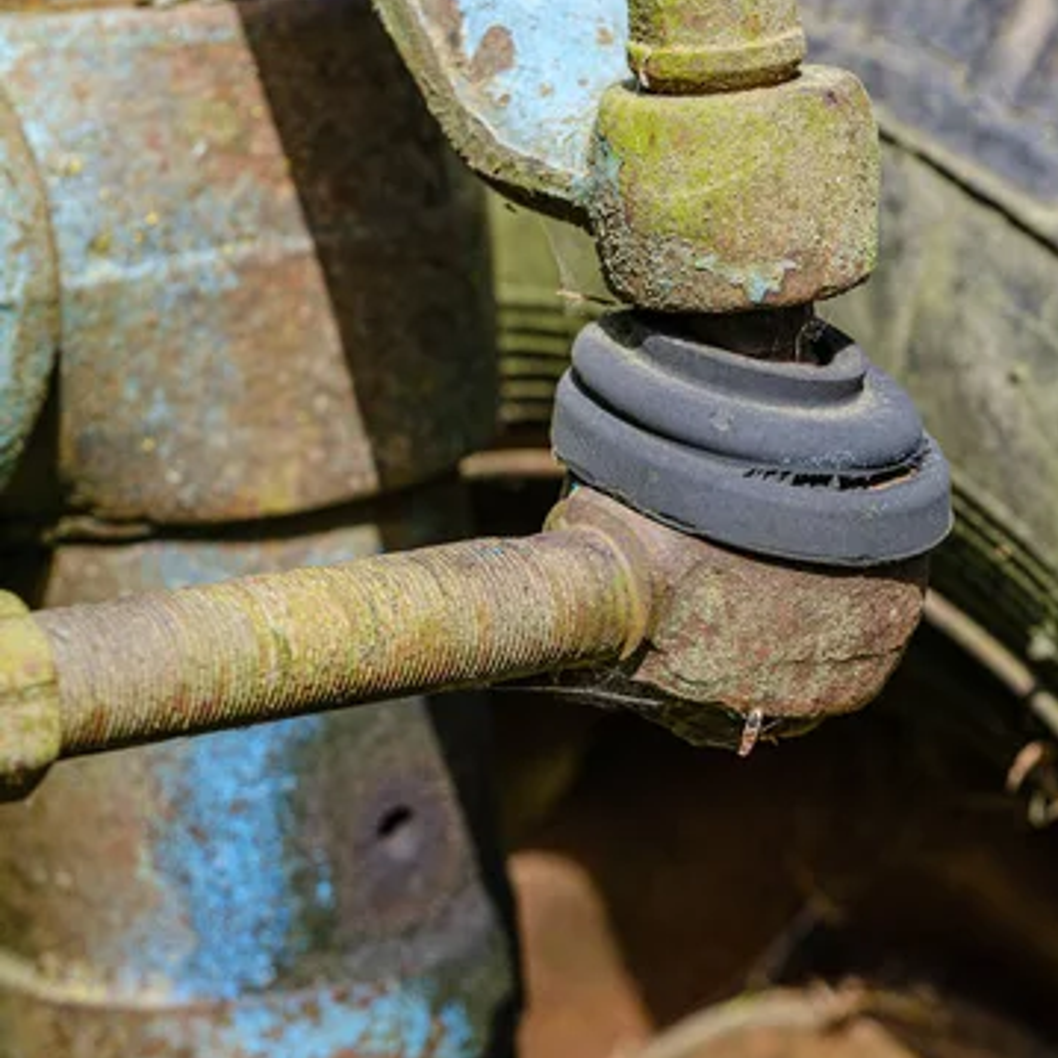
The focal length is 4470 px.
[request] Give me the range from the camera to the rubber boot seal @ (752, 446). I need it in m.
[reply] ~0.498 m
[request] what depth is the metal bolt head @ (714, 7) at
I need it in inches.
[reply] ~19.6 in
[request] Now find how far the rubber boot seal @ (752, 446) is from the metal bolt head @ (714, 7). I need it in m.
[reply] ~0.049 m
